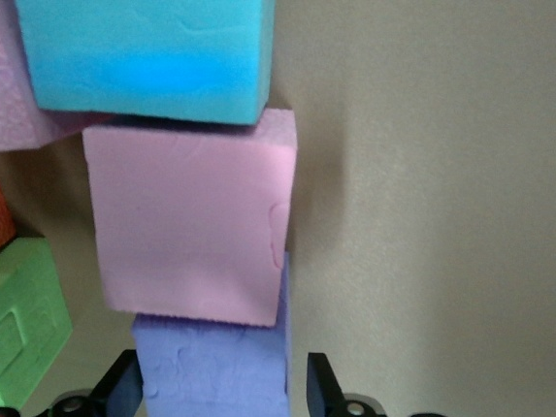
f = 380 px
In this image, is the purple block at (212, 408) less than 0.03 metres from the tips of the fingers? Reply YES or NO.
YES

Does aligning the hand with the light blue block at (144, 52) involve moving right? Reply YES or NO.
NO

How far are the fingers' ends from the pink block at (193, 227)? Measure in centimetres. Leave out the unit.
8.3

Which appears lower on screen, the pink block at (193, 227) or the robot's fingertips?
the robot's fingertips

